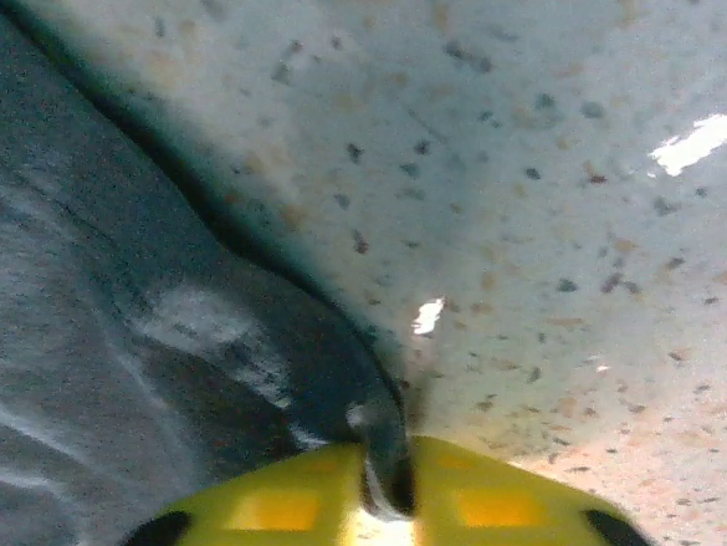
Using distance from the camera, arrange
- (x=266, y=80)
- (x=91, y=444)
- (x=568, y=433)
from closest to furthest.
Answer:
(x=266, y=80) < (x=568, y=433) < (x=91, y=444)

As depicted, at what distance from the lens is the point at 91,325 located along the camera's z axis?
0.086 metres

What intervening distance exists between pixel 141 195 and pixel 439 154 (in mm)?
42

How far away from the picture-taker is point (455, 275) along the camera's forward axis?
6.9 cm

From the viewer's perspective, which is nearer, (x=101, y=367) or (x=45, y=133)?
(x=45, y=133)

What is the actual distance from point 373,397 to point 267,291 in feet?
0.082

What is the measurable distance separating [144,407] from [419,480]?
0.058 meters

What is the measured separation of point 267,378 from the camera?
0.082 metres

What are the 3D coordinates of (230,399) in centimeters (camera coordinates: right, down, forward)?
(-2.4, 2.3, 8.8)

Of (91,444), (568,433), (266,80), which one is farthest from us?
(91,444)

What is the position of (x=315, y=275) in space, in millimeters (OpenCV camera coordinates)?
(-7, 0, 73)

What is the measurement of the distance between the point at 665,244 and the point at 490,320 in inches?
0.99

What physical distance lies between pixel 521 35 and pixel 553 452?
0.070 m

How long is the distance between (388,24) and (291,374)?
0.176 feet

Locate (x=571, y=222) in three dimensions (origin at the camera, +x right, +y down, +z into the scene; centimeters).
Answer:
(2.7, -0.7, 6.2)

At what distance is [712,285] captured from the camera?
0.208 ft

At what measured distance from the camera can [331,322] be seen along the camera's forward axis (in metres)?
0.076

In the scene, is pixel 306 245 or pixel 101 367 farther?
pixel 101 367

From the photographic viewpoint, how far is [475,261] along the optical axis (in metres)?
0.067

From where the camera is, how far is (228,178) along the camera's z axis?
2.63 inches

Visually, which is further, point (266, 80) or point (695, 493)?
point (695, 493)

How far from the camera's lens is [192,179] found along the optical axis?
68 mm

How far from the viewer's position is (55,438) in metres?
0.109
